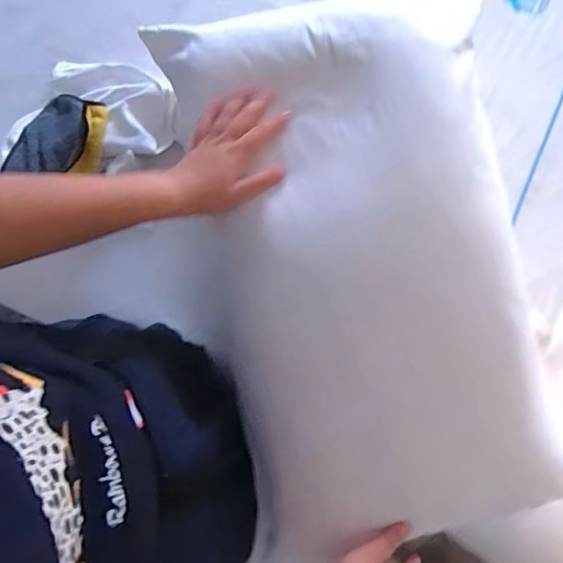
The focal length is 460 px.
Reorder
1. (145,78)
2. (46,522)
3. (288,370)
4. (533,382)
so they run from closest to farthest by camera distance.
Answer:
(46,522), (533,382), (288,370), (145,78)

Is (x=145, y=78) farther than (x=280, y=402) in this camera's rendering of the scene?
Yes

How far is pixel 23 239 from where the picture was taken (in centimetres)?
43.3

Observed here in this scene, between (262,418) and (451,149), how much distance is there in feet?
1.341

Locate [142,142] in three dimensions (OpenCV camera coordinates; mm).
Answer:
(-214, -231, 753)

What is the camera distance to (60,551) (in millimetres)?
287

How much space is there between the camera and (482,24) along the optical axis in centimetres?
72.0

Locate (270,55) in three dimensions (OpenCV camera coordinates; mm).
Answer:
(-11, -273, 518)

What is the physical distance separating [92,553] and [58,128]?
2.038ft

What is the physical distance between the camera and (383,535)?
546mm

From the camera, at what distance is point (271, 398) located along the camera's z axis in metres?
0.633

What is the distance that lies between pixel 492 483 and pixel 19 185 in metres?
0.562

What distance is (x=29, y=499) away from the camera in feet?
0.896

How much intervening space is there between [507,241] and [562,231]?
310 millimetres

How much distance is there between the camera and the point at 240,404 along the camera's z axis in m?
0.655

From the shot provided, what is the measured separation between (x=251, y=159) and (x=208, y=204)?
67 millimetres

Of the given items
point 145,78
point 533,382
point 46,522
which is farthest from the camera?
point 145,78

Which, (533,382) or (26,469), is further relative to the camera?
(533,382)

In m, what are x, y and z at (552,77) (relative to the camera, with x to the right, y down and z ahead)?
(0.472, -0.354, 0.687)

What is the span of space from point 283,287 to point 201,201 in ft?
0.550

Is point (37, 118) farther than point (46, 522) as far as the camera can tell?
Yes

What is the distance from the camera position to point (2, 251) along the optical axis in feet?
1.404

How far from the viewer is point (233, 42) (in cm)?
53.1
